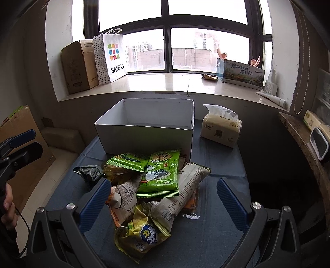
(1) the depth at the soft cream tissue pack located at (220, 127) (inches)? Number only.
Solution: 15.3
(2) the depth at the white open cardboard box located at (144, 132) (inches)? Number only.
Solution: 12.7
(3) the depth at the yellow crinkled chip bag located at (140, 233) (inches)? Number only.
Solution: 6.7
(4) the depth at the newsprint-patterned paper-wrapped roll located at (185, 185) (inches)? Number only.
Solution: 9.1
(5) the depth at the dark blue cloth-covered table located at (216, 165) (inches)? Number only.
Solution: 13.9
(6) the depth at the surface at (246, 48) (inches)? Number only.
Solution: 25.7
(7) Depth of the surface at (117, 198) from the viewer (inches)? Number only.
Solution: 7.7
